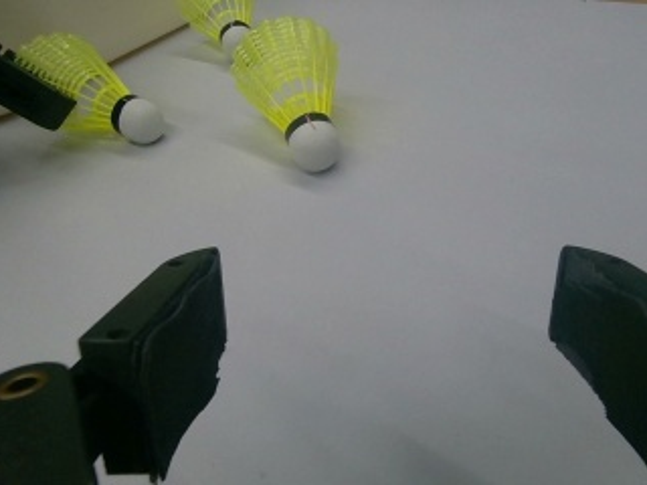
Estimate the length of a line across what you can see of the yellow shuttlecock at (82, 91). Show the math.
True size ≈ 8.3 cm
Edge pixels: (31, 42), (136, 143)
Apparent size = √((136 − 31)² + (143 − 42)²) = 146 px
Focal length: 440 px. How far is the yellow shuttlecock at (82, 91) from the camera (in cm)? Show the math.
Distance from the camera = focal length × true size ÷ apparent size = 440 × 8.3 ÷ 146 = 25.0 cm
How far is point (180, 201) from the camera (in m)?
0.23
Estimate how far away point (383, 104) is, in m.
0.28
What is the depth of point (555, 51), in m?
0.31
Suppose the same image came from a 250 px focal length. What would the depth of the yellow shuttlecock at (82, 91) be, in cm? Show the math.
Distance from the camera = focal length × true size ÷ apparent size = 250 × 8.3 ÷ 146 = 14.2 cm
